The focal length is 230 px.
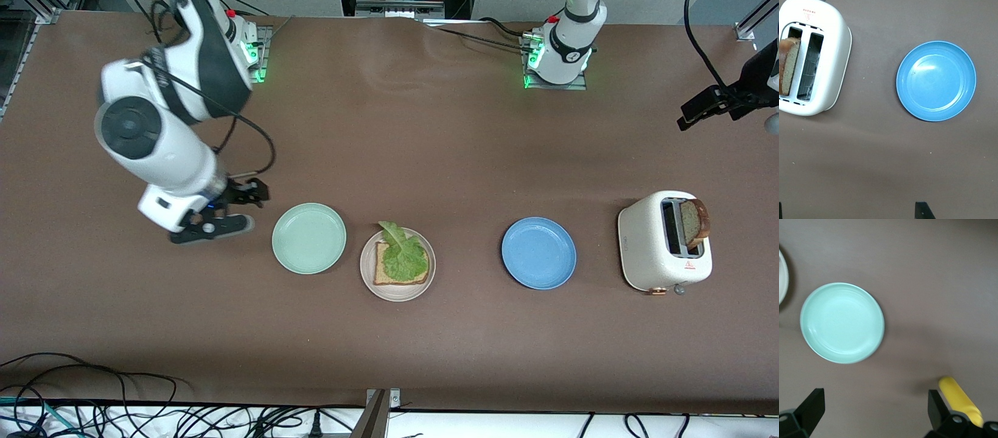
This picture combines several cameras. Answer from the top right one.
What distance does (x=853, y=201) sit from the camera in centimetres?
62.3

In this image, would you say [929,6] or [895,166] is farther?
[895,166]

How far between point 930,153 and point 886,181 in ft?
0.47

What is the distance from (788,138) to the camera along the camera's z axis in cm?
58.9

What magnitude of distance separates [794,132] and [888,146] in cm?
25.8

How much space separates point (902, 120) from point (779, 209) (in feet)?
1.59

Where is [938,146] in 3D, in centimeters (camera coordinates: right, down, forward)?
(13.3, 10.2, 62.3)

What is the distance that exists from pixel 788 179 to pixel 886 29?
0.48m

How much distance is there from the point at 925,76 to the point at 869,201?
37.9cm

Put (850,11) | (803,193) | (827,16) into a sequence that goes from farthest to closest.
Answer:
(803,193) > (850,11) > (827,16)

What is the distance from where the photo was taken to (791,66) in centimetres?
40.2

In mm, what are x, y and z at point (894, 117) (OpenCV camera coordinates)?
(13, 21, 604)

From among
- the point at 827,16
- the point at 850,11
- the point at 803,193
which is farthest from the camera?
the point at 803,193

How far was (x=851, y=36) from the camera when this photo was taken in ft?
1.81

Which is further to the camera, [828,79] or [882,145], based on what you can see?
[882,145]

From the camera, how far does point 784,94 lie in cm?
40.6

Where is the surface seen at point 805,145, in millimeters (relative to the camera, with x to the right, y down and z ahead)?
(-227, 98, 594)

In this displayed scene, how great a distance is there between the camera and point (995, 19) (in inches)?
23.46

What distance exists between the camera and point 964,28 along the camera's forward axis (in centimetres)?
59.2

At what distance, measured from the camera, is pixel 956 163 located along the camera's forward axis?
0.63 meters

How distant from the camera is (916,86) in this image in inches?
23.28

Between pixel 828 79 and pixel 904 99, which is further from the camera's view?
pixel 904 99

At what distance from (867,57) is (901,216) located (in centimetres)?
45.3
